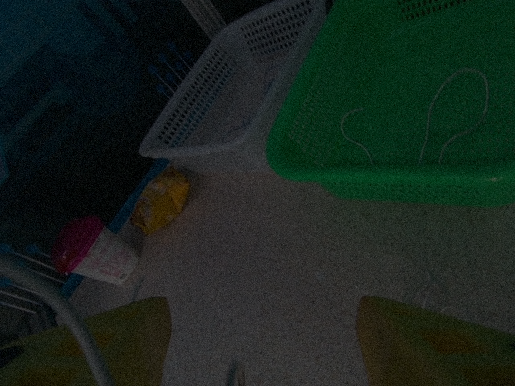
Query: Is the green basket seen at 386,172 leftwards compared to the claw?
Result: no
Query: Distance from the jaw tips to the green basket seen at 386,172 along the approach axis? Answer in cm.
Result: around 15.5 cm
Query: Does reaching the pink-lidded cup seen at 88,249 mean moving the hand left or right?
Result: left
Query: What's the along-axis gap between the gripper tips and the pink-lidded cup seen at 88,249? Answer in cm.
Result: around 30.4 cm
